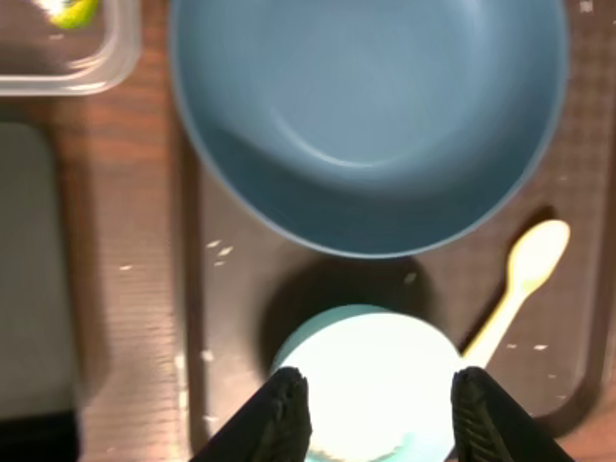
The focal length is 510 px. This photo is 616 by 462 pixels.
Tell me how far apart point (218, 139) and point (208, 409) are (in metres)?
0.16

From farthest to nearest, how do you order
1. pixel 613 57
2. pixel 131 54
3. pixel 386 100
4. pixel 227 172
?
pixel 613 57 → pixel 386 100 → pixel 131 54 → pixel 227 172

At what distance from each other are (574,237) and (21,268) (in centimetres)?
33.8

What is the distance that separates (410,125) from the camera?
299mm

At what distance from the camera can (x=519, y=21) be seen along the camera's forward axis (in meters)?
0.27

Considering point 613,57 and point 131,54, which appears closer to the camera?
point 131,54

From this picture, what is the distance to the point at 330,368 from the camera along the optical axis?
12.31 inches

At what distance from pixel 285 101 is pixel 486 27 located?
0.12 meters

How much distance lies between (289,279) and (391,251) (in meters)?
0.07

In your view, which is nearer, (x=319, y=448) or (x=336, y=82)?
(x=336, y=82)

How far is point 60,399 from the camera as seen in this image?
299mm

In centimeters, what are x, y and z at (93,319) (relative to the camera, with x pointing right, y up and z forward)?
(-11.4, -4.7, 29.3)

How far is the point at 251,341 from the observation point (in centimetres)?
31.2

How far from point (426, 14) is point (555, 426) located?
0.31m

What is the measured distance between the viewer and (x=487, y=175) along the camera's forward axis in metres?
0.28

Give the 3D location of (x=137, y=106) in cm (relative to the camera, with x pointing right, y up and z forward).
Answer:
(-8.7, 6.5, 27.6)

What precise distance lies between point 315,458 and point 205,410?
2.86 inches

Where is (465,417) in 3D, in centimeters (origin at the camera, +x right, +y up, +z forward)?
(2.6, -3.0, 8.1)

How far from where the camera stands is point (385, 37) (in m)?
0.29

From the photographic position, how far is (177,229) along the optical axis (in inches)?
11.50

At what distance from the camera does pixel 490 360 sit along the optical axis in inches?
13.72

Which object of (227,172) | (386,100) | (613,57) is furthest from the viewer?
(613,57)

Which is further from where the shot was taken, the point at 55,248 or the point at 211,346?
the point at 211,346
